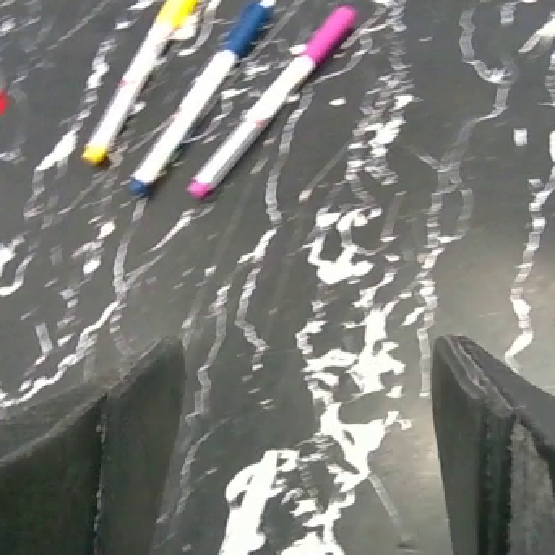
Operator: I need to line up with the purple cap at pixel (338, 25). How far sideways in inches?
Robot: right 0.4
Operator: The blue cap at pixel (255, 13): how far in front of the fingers, along the direction the hand points in inches?
Robot: 11.1
Operator: Which side would I find the blue cap at pixel (255, 13) on relative to my fingers, left or right?
Robot: left
